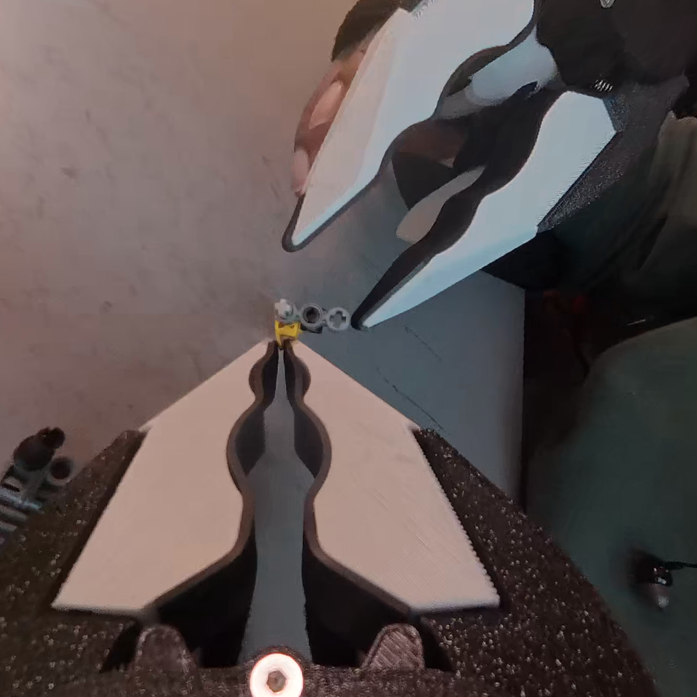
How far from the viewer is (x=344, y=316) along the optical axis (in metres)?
0.151

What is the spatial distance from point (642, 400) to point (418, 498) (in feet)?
0.686

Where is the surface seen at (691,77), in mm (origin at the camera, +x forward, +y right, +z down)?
(3108, 1906, -1515)

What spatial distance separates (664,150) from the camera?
0.342 meters

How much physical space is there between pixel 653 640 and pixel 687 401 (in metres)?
0.107

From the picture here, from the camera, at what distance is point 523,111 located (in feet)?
0.524

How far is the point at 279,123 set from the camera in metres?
0.226

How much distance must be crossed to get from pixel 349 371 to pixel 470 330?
0.109m

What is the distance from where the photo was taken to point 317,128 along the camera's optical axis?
5.68 inches

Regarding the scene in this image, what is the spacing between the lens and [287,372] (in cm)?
12.8

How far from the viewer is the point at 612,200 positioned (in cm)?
33.6

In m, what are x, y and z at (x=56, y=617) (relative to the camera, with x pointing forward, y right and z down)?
(0.054, -0.040, 0.037)

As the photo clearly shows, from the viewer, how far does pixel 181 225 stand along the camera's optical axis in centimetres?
16.6

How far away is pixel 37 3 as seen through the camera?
6.13 inches

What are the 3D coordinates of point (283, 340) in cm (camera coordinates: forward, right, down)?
(14.1, -2.2, -0.1)
